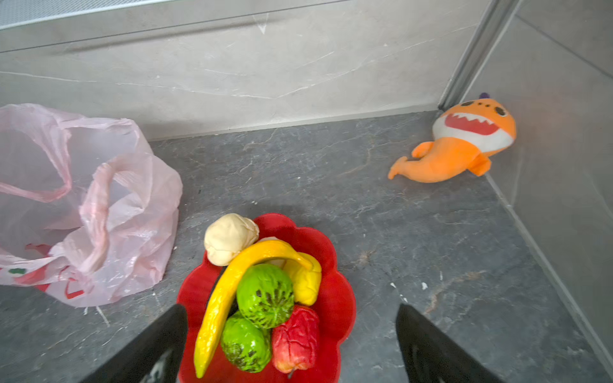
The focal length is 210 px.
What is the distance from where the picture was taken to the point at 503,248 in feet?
1.189

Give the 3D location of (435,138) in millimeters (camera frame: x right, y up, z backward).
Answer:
(286, 103, -442)

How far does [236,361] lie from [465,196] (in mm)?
469

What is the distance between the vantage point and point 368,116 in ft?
1.839

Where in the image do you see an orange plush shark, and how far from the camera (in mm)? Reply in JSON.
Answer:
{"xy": [460, 146], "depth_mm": 392}

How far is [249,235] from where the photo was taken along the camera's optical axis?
32.8 cm

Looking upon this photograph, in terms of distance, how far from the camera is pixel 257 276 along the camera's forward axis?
25.2cm

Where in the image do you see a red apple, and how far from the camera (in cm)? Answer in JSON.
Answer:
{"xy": [295, 341], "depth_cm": 26.2}

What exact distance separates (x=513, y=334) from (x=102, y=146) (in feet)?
2.255

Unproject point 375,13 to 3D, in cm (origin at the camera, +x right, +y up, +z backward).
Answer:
(15.2, 31.8, -41.2)

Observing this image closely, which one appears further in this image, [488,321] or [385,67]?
[385,67]

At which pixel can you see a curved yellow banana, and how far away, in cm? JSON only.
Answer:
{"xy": [231, 289], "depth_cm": 28.4}

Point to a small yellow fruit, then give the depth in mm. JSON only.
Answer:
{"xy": [305, 279], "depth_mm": 298}

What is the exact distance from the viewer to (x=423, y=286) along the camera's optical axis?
343 millimetres

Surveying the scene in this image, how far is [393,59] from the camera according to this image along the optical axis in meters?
0.474

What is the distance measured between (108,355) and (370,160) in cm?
56.7

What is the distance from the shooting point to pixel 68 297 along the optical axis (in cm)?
31.8

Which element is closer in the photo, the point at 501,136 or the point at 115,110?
the point at 501,136

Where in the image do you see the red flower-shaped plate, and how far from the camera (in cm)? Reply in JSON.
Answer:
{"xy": [338, 299], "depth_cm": 31.0}

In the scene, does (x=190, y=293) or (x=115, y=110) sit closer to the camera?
(x=190, y=293)

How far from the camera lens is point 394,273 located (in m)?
0.357

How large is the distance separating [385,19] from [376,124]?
0.199 m
